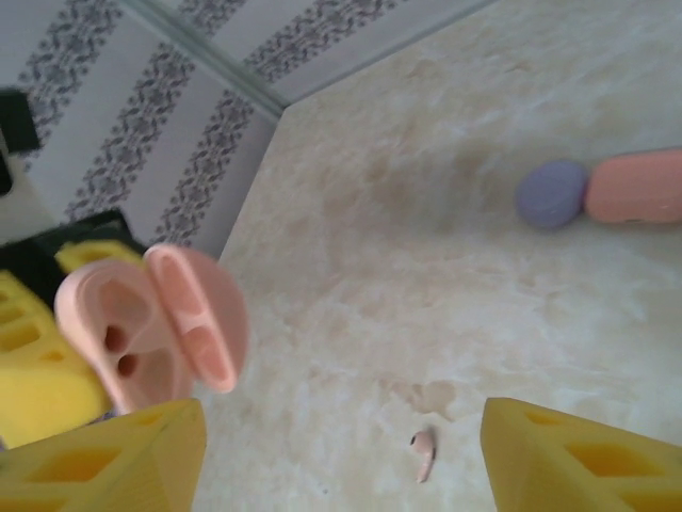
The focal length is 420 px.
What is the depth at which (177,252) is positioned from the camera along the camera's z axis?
116 mm

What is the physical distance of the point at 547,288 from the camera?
0.284 m

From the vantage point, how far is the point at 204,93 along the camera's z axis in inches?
31.03

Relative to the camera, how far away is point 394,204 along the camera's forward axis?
443 mm

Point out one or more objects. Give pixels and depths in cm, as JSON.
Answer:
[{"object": "pink charging case", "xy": [117, 320], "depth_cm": 11.5}, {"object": "pale earbud", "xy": [423, 453], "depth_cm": 29.3}, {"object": "table", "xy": [448, 128], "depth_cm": 43.0}]

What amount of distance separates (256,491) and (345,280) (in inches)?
9.03

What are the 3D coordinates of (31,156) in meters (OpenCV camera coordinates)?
(-0.470, -0.158, 0.628)

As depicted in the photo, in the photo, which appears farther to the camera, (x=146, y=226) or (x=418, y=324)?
(x=146, y=226)

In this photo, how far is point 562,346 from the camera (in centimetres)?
26.1

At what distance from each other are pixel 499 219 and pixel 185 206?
60.6 centimetres

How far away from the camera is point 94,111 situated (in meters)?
0.678

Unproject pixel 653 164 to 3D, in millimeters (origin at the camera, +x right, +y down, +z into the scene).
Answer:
(184, -56, 245)

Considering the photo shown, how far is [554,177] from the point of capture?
29.1 cm

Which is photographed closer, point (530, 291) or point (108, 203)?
point (530, 291)

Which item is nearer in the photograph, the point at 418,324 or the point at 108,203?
the point at 418,324

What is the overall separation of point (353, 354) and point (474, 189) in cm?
18.7

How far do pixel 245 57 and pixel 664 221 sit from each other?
29.10 inches

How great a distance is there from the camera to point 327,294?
46.3cm
